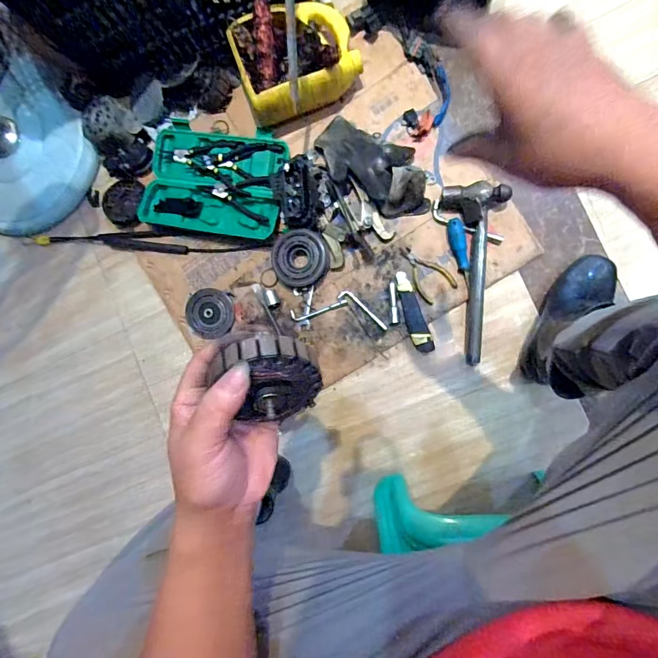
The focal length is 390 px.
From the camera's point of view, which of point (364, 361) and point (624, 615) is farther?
point (364, 361)

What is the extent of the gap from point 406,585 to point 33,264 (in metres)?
1.056

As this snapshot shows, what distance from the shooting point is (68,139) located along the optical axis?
34.20 inches

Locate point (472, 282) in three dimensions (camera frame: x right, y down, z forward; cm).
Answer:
(27.1, -8.8, 73.0)

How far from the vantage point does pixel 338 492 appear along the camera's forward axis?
2.579 ft

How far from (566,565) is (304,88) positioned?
78.4cm

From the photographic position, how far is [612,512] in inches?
12.62

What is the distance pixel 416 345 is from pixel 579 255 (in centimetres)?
34.5

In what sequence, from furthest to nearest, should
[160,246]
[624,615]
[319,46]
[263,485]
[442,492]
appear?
[160,246] > [442,492] > [319,46] > [624,615] > [263,485]

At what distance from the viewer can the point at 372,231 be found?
778 millimetres

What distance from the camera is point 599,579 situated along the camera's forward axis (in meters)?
0.312

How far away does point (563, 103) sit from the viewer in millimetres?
215

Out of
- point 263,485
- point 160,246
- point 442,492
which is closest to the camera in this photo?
point 263,485

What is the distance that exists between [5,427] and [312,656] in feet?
2.939

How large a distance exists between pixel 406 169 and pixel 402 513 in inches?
23.67

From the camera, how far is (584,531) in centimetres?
32.8

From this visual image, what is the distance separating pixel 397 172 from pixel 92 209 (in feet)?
2.309

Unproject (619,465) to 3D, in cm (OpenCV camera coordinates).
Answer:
(24.7, 11.7, 33.0)

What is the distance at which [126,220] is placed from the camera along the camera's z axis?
0.844 m

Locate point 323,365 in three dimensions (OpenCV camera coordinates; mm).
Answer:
(-11, 75, 798)

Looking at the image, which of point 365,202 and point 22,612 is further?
point 22,612

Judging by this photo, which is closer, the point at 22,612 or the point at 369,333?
the point at 369,333

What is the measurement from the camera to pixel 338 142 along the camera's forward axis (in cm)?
76.2
